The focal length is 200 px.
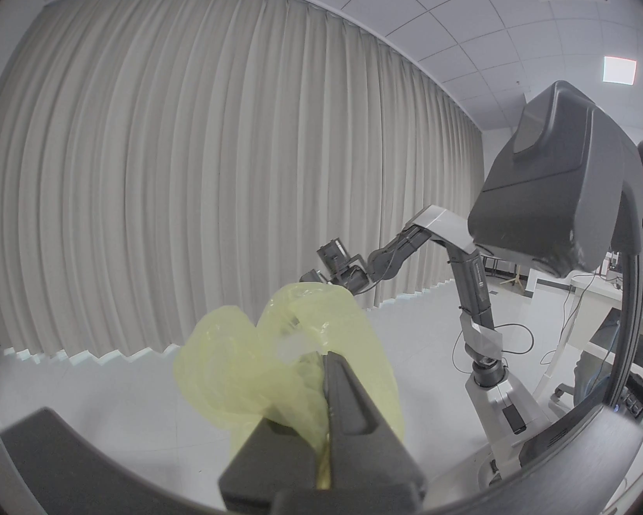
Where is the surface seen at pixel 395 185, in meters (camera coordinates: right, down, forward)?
(0.668, -0.642, 1.706)

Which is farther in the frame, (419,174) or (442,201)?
(442,201)

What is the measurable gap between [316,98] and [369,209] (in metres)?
0.944

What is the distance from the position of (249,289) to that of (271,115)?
115.1cm

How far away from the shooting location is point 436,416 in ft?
2.380

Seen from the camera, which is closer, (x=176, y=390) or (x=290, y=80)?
(x=176, y=390)

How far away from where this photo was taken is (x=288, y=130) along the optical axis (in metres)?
1.174

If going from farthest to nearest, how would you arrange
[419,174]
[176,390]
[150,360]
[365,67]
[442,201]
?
[442,201] → [419,174] → [365,67] → [150,360] → [176,390]

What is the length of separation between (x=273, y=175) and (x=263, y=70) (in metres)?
0.773

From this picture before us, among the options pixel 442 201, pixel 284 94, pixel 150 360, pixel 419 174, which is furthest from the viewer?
pixel 442 201

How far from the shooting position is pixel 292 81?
1.102 m

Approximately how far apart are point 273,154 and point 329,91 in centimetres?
71.3

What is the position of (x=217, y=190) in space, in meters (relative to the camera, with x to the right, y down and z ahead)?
(-0.616, -0.392, 1.077)

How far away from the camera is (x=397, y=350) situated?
4.178 feet

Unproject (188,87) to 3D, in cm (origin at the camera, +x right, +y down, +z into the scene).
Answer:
(-78.8, -100.3, 81.2)

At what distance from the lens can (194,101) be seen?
860 mm

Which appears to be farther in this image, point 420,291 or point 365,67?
point 420,291

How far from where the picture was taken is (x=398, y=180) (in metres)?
1.726

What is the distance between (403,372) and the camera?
3.497ft

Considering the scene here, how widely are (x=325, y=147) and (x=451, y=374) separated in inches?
66.64

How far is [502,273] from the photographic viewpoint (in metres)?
2.973

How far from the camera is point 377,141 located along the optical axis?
1525 millimetres

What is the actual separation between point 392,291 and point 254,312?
1.385m
